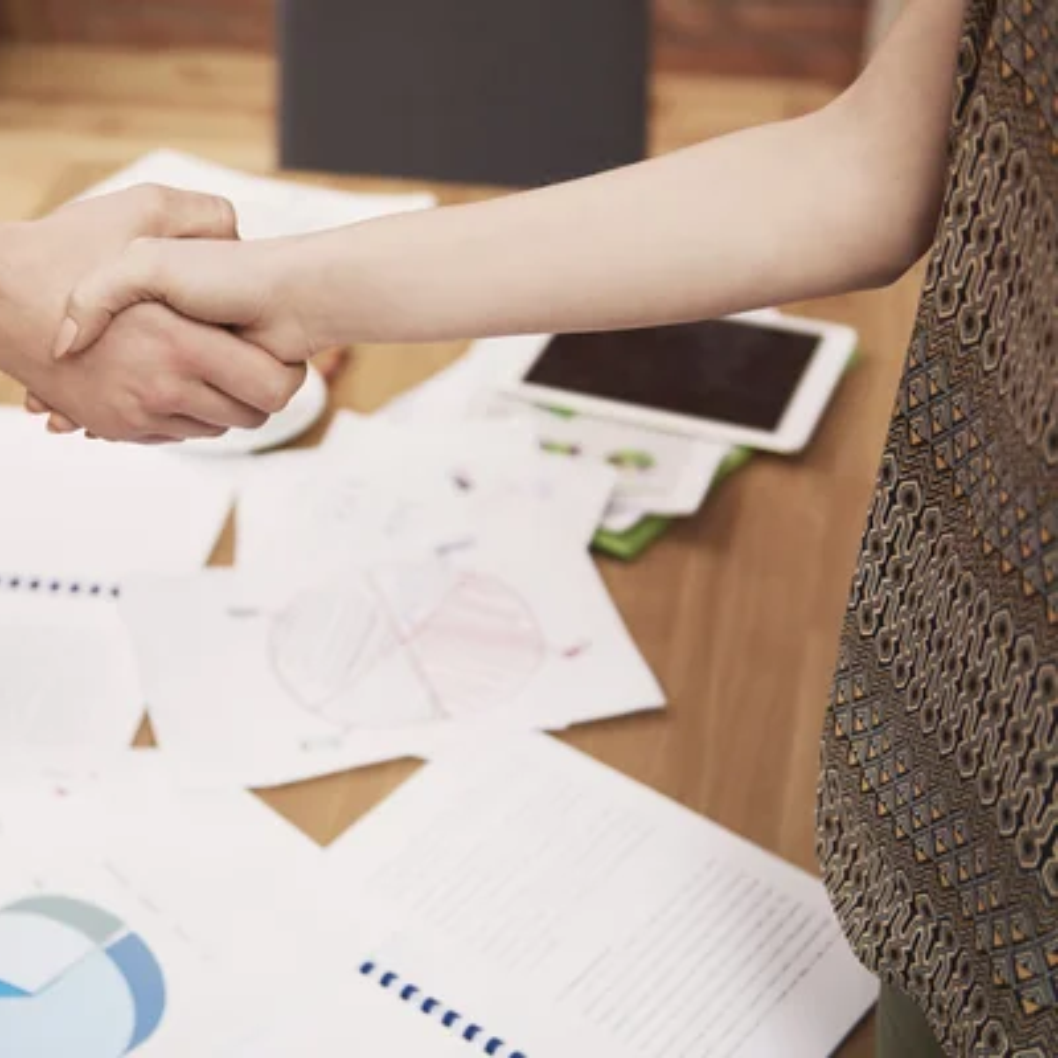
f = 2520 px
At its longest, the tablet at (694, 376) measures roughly 0.24 m.
